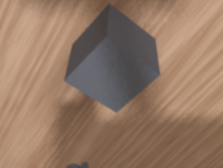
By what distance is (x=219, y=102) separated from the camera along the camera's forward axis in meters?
0.228

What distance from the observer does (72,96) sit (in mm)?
228

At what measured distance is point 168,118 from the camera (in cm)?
24.0

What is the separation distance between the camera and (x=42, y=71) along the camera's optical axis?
0.216 metres

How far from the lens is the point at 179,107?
232 millimetres

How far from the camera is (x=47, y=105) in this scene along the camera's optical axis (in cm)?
23.4

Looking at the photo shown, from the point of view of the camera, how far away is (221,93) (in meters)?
0.223

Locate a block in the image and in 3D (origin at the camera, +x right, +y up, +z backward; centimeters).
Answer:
(112,59), at (0.1, 1.2, -16.5)
